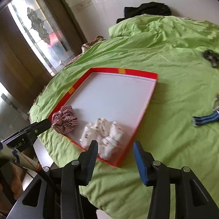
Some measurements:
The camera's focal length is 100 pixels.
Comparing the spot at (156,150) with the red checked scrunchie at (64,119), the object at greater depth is the red checked scrunchie at (64,119).
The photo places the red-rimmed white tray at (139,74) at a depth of 30.2 cm.
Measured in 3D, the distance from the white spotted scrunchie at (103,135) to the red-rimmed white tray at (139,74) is 22.3 cm.
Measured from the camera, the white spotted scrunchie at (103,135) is 19.0 cm away.
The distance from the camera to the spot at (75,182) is 5.5 cm.
